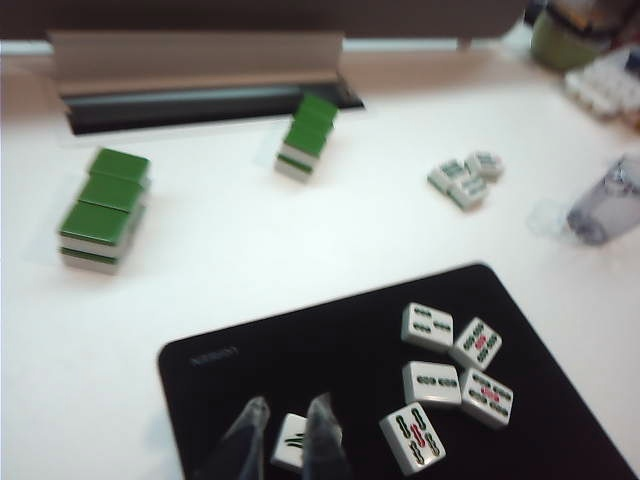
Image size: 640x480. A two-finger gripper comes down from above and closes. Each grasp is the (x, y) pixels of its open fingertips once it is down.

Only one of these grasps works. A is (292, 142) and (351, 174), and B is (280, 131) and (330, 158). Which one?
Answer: B

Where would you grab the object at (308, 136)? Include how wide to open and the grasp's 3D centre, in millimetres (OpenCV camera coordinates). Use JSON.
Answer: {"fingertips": [[280, 133], [332, 154]], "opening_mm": 69, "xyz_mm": [-27, -119, 554]}

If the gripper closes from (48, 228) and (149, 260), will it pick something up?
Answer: Yes

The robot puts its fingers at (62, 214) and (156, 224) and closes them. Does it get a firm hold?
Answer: Yes

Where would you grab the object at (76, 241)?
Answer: [[58, 213], [163, 218]]

